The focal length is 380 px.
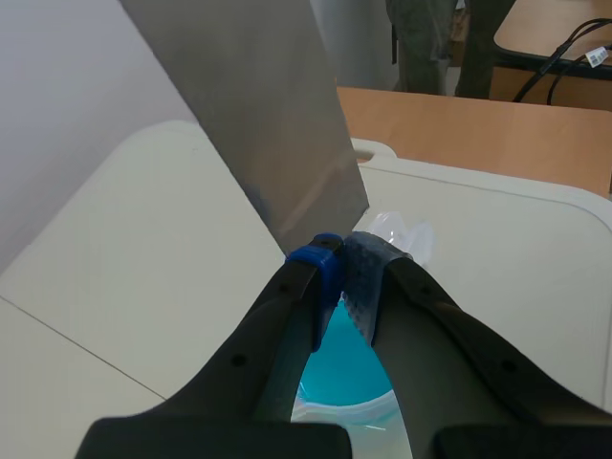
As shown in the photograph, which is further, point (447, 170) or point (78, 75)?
point (78, 75)

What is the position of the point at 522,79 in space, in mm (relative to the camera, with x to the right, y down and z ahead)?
(435, -321, 761)

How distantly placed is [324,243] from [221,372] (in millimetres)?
56

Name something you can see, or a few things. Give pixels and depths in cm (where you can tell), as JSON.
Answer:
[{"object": "blue solution", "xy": [350, 371], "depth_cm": 23.9}, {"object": "plate", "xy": [250, 115]}]

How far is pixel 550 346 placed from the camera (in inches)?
9.26

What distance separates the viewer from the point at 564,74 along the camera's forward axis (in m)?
0.686

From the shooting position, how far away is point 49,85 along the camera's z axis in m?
0.514

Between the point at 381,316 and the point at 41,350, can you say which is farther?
the point at 41,350

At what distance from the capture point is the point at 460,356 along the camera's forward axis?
68 millimetres

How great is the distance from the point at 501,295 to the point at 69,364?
34.9 centimetres

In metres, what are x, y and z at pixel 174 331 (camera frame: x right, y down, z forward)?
(-0.112, 0.078, 0.310)

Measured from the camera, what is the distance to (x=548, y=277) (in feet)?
0.847

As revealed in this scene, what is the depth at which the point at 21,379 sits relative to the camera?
0.319 meters

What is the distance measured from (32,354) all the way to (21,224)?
28.0 cm

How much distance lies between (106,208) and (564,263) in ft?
1.434

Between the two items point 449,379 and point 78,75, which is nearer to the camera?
point 449,379

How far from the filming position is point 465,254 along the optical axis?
0.284m

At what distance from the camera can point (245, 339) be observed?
2.90 inches
